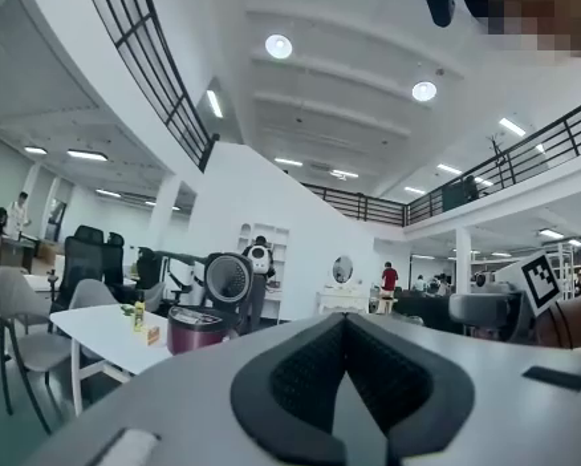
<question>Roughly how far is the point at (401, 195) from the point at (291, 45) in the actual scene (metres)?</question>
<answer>8.242 metres</answer>
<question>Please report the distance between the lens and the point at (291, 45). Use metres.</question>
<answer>2.958 metres</answer>
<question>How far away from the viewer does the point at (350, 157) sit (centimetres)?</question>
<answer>795.9 centimetres</answer>
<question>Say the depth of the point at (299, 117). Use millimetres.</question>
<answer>6496 millimetres</answer>
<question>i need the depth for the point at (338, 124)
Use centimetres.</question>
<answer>633.7 centimetres</answer>
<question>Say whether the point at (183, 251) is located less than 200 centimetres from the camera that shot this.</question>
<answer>no</answer>
